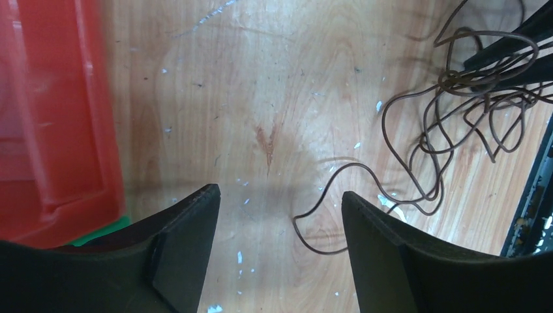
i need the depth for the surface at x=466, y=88 Roughly 17.5 centimetres.
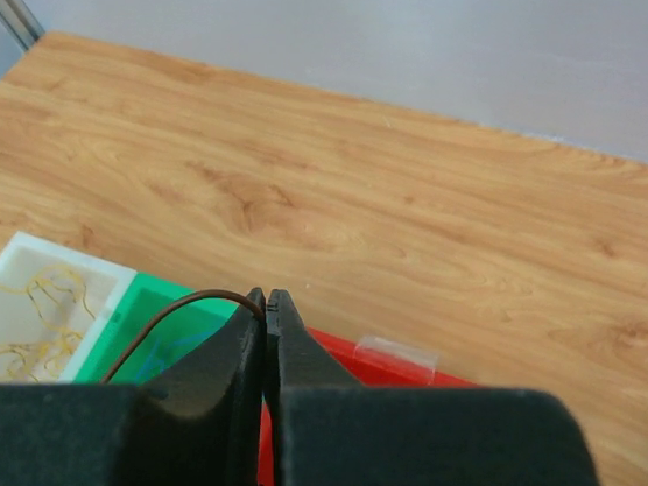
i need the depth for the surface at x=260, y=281 Roughly 41.1 centimetres.
